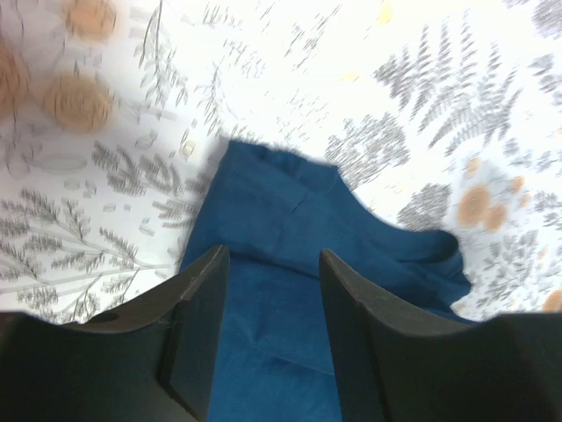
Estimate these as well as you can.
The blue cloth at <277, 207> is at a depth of 0.218 m.
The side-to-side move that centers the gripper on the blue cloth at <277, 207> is 0.003 m to the right.
